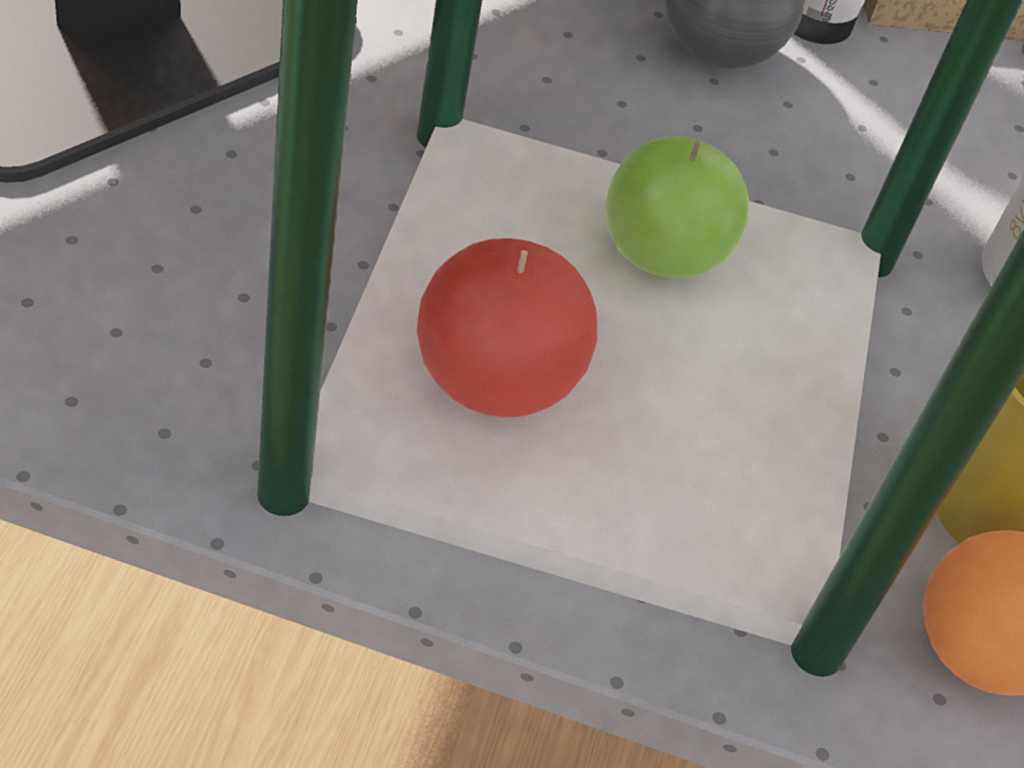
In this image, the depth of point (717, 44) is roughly 82.1 cm.
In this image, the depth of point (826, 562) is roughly 64.4 cm.
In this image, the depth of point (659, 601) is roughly 63.5 cm.
